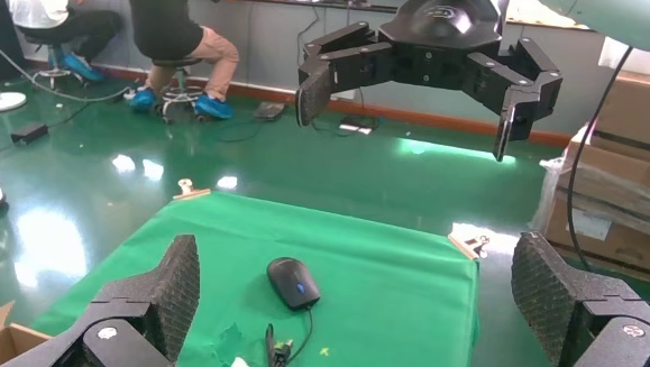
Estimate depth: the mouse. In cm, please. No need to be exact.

74 centimetres

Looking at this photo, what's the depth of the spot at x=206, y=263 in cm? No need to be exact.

79 centimetres

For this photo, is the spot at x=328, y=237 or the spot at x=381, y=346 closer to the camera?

the spot at x=381, y=346

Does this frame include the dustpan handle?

nope

